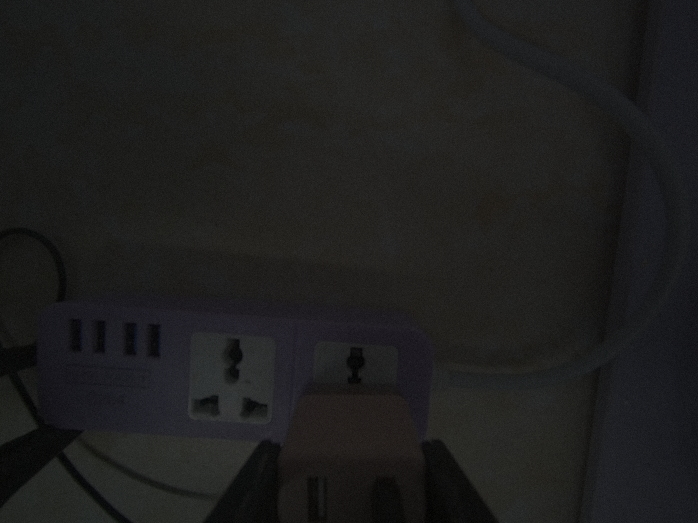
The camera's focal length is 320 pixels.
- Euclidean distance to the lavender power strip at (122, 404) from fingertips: 0.10 meters
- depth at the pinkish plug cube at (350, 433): 0.09 meters
